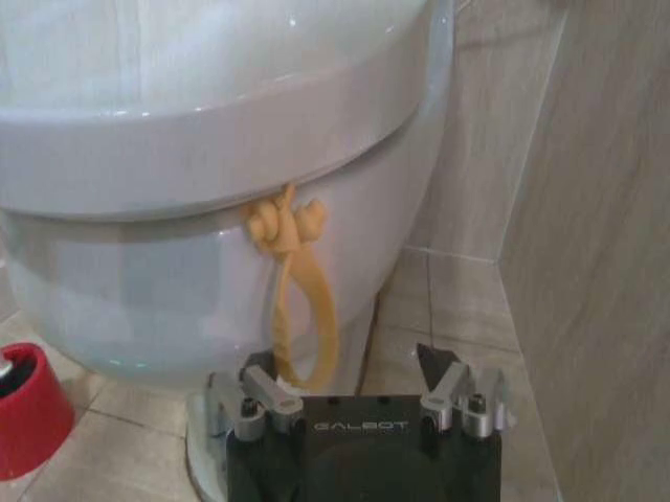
**closer to camera: the spot at (x=195, y=267) or the spot at (x=543, y=43)?**
The spot at (x=195, y=267), I think.

**How far back from the lens is the spot at (x=209, y=245)?**
Its depth is about 17 cm.

**I need to know if the spot at (x=465, y=49) is closer than 30 cm to the camera. Return a boolean.**
false

**how much behind the spot at (x=172, y=473) is the spot at (x=79, y=381)**
The gap is 10 cm.

**What depth does the camera see the spot at (x=27, y=120) at?**
It's roughly 14 cm from the lens.

**Calculate the distance from the spot at (x=543, y=43) to the spot at (x=27, y=120).**
~78 cm

**Can you measure the spot at (x=209, y=245) to the spot at (x=172, y=473)?**
My estimate is 48 cm.

